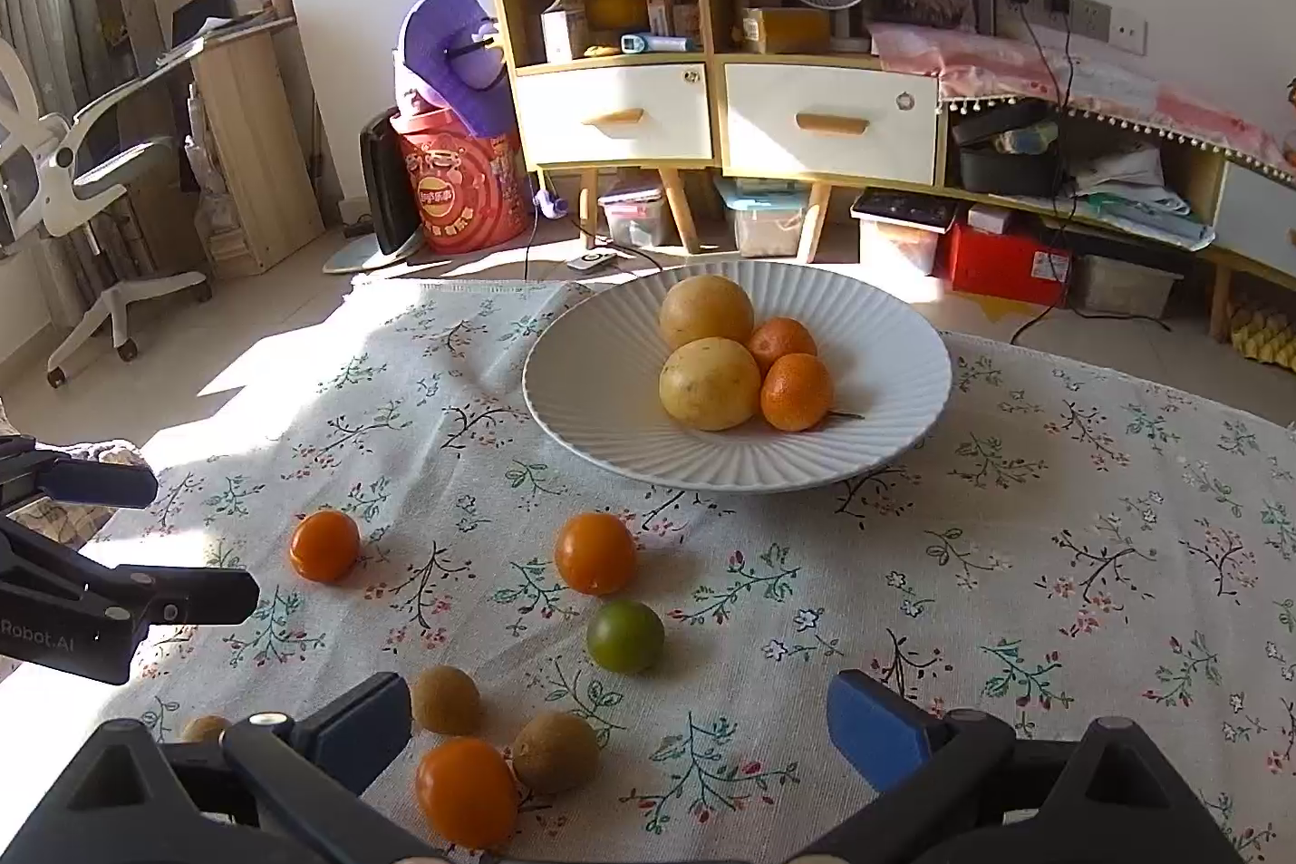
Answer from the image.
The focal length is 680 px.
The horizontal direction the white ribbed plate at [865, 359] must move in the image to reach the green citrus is left.
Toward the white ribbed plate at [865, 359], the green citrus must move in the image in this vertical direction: up.
